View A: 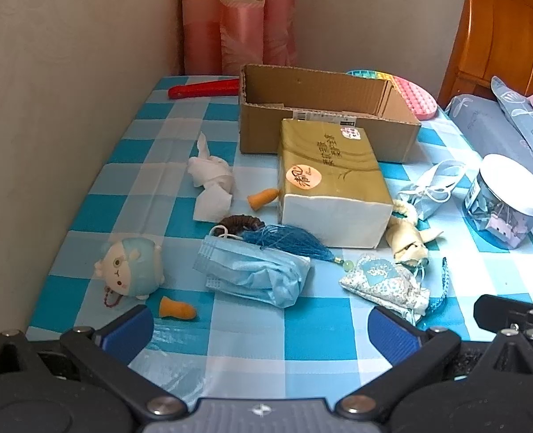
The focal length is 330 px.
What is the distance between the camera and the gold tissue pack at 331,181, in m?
0.273 m
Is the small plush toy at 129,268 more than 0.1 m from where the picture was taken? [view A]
yep
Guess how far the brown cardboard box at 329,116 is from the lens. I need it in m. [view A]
0.361 m
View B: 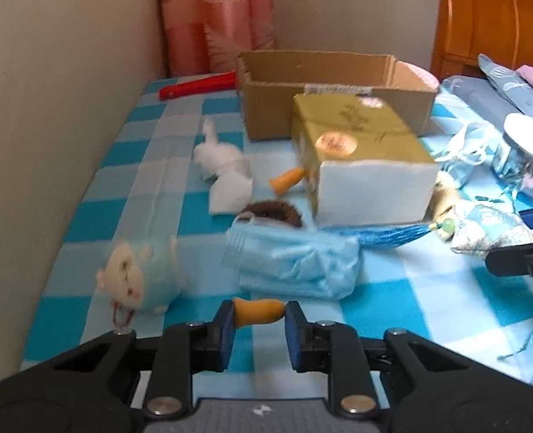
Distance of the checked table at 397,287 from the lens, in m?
0.209 m
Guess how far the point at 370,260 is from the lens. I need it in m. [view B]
0.228 m
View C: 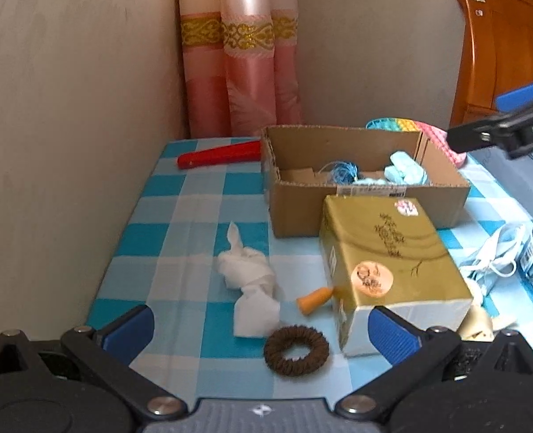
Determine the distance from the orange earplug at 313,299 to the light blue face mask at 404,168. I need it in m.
0.234 m
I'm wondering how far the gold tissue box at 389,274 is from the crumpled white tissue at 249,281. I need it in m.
0.108 m
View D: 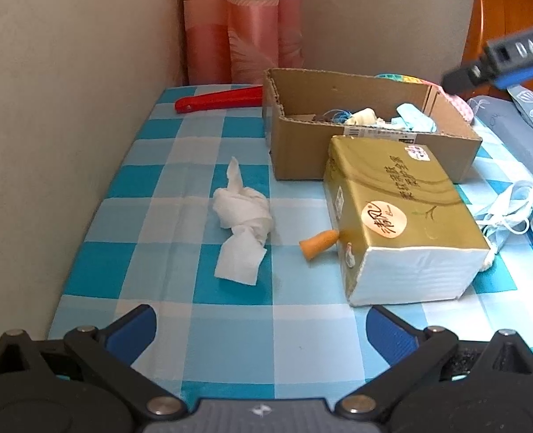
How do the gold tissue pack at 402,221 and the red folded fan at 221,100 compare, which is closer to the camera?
the gold tissue pack
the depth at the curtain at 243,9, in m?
0.481 m
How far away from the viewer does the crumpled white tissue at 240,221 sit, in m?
0.242 m
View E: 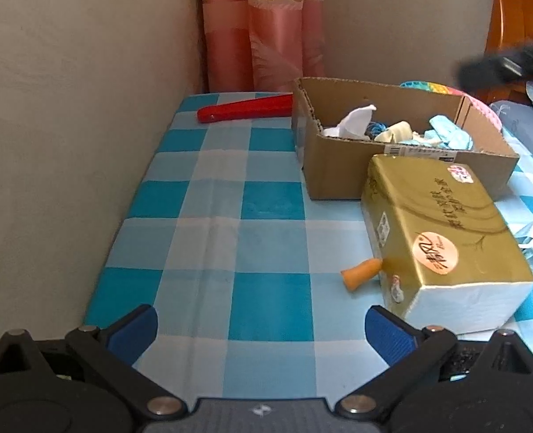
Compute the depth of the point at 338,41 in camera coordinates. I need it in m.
1.020 m
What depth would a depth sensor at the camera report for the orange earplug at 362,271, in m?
0.220 m
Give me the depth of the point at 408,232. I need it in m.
0.187 m
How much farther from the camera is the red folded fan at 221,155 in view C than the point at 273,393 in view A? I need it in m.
0.276 m
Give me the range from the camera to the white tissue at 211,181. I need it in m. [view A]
0.321 m
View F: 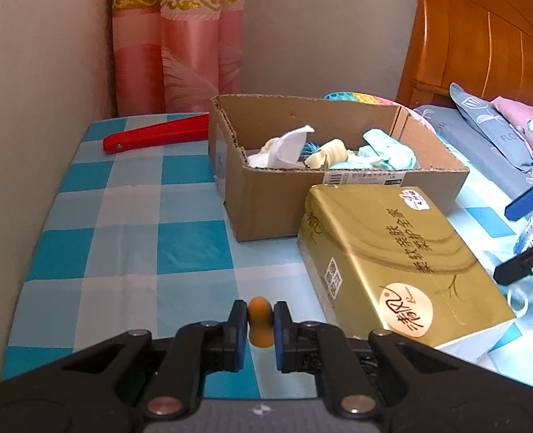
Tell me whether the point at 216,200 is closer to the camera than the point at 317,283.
nope
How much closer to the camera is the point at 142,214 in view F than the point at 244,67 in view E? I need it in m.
0.323 m
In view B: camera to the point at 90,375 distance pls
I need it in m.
0.066 m
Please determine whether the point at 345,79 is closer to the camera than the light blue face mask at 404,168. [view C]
nope
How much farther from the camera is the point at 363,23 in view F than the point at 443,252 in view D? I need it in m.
0.828 m
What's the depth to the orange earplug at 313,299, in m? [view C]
0.257 m
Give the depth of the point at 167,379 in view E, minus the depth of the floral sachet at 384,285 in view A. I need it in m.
-0.073 m
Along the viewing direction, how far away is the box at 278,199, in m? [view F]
0.230 m
